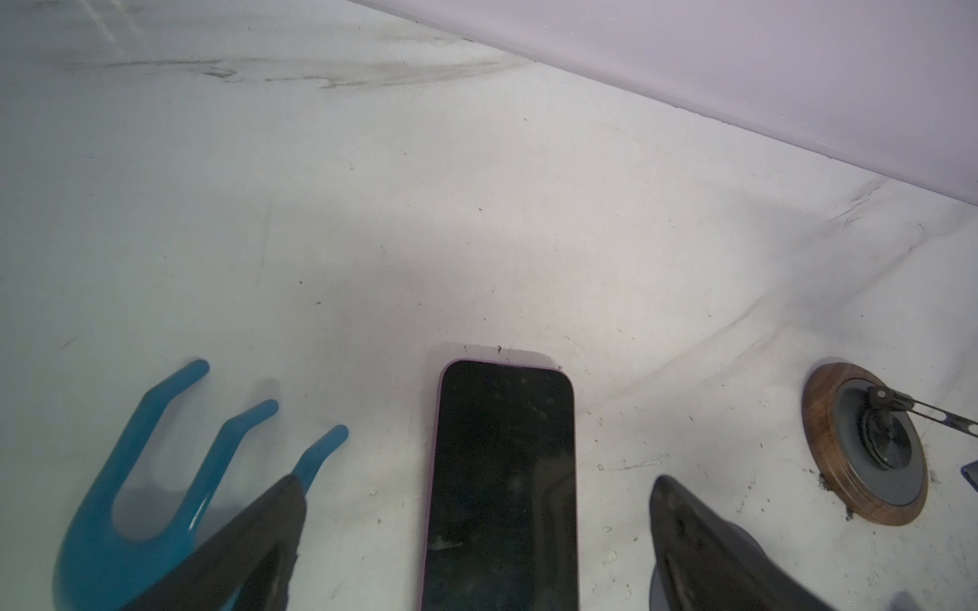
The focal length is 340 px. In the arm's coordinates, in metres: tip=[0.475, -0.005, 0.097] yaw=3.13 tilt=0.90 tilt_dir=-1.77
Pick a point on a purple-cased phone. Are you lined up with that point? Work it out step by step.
Purple-cased phone: pixel (503, 475)
Going straight down, the gripper lands at: (447, 480)
Error right in the picture ≈ 0.026 m
Error up in the picture ≈ 0.002 m
Picture right, in the arm's axes = (cos(yaw), sin(yaw)) = (cos(3.13), sin(3.13)) = (-1.000, 0.012)
Picture up, in the arm's axes = (-sin(yaw), cos(yaw)) = (-0.012, -1.000)
Move = error right × picture right + error up × picture up = 0.026 × (-1.000, 0.012) + 0.002 × (-0.012, -1.000) = (-0.026, -0.002) m
New position = tip + move = (0.475, -0.005) + (-0.026, -0.002) = (0.449, -0.007) m
Length of the move = √((-0.026)² + (-0.002)²) = 0.026 m
Lined up (within 0.02 m)? 0.026 ≥ 0.02, so no
